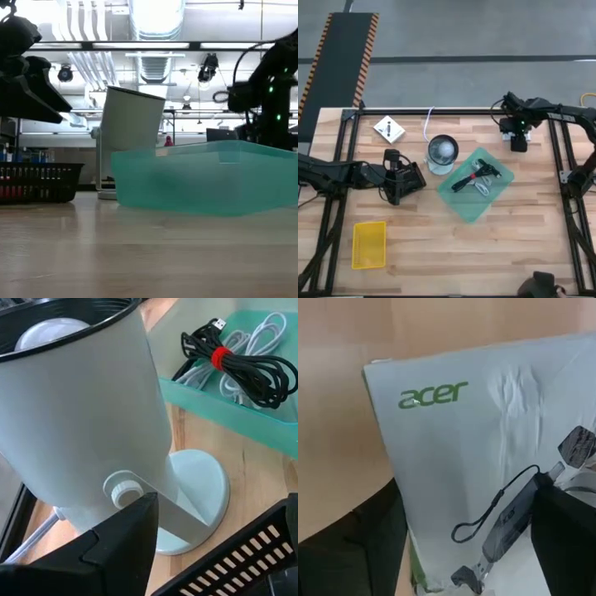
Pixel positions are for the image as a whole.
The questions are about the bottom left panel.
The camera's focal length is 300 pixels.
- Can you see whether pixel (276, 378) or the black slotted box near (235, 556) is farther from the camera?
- Pixel (276, 378).
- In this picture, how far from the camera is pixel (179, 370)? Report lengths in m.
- 0.384 m.
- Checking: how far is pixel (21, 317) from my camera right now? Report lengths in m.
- 0.196 m.
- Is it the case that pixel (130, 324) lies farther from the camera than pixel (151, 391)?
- Nope.
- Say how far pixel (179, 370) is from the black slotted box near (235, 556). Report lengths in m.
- 0.271 m.
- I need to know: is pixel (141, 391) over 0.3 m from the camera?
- Nope.
